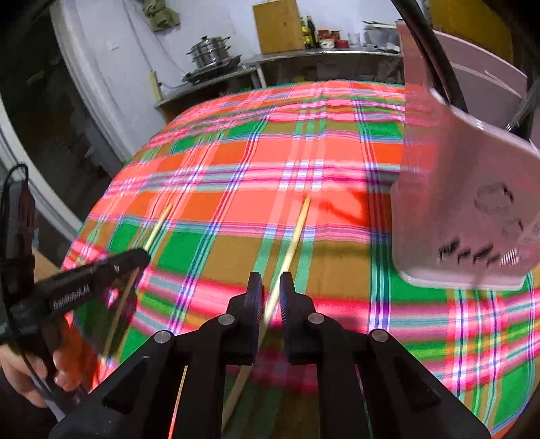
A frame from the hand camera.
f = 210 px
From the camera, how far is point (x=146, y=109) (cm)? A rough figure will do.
approx. 102 centimeters
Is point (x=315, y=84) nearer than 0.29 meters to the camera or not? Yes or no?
no
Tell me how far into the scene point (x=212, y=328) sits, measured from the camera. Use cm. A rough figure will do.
approx. 7 centimeters
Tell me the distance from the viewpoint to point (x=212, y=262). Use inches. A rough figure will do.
approx. 6 inches
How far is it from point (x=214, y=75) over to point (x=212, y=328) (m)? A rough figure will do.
approx. 1.32 meters
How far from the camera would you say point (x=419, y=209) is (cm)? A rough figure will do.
approx. 8 centimeters
